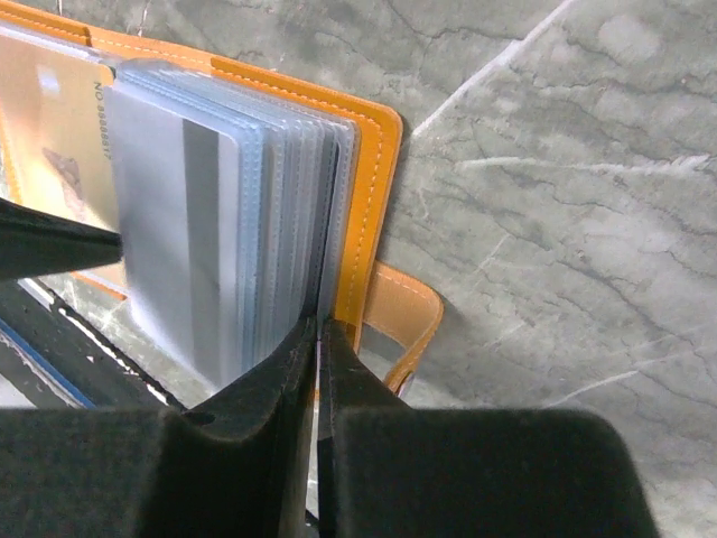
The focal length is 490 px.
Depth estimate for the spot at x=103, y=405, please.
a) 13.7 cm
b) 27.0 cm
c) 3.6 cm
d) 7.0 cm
b
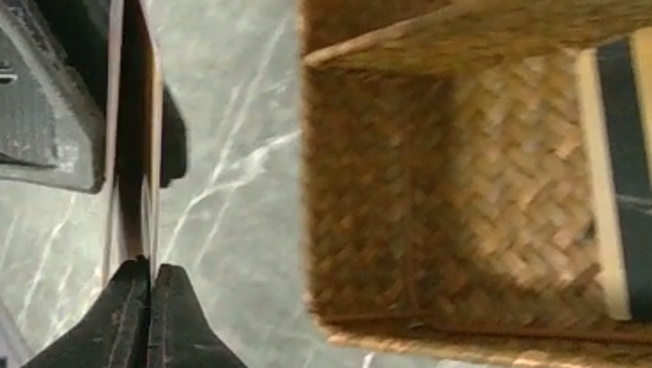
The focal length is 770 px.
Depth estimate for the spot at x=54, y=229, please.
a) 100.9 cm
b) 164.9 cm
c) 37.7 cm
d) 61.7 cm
d
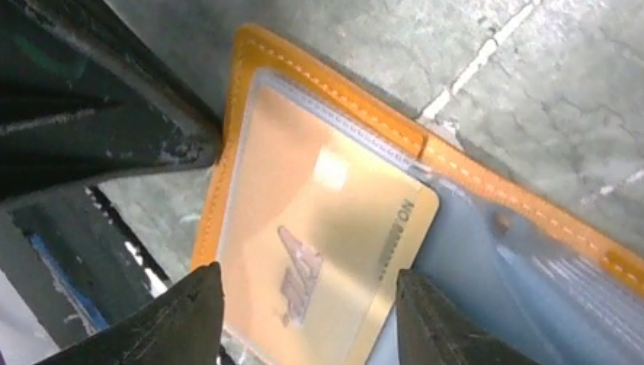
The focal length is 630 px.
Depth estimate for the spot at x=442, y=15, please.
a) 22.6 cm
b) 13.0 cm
b
